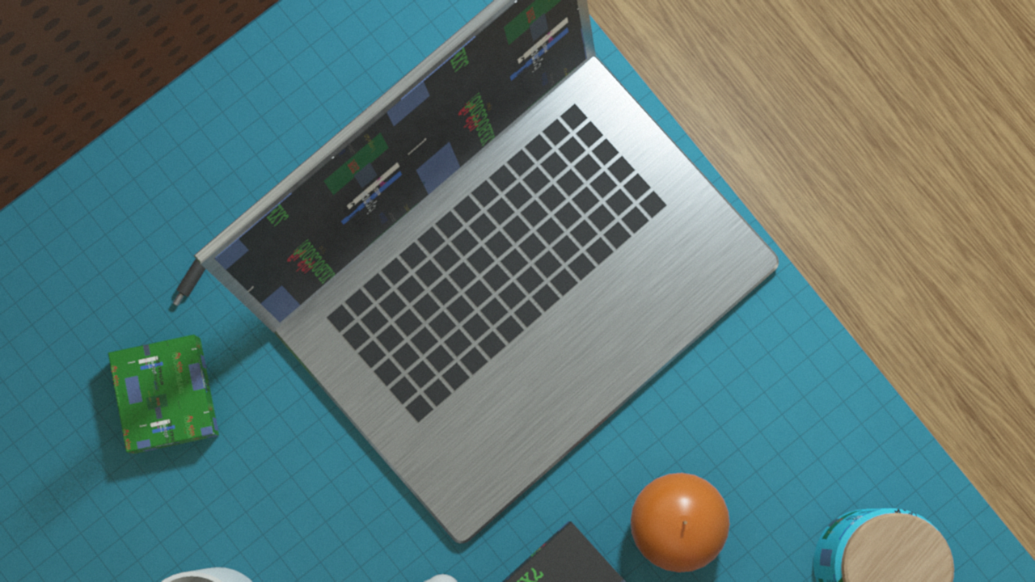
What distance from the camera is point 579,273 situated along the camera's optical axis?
139.2cm

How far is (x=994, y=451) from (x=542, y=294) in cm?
97.0

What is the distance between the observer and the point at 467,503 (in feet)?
4.494

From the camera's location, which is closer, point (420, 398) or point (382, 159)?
point (382, 159)

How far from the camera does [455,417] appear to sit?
1.378 m

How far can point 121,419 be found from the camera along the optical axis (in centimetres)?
135.8

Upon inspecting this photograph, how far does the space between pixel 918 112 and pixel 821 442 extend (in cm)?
92.7

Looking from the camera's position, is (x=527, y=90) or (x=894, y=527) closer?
(x=894, y=527)

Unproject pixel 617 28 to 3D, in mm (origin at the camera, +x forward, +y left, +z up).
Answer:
(2220, -127, 333)

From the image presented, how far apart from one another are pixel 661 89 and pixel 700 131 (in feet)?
0.238

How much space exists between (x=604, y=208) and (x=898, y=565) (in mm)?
361

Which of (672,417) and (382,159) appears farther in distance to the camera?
(672,417)

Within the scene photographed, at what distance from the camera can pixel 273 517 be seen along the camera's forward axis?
1380 mm

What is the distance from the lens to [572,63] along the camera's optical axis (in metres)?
1.391

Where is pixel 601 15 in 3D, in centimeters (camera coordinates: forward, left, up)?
(222.3, -10.6, 34.9)

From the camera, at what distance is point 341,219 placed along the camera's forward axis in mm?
1302

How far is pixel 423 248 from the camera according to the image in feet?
4.578

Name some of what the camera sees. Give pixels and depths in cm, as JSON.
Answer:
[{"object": "box", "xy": [163, 394], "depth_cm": 136.1}, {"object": "laptop", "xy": [491, 259], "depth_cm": 139.3}]
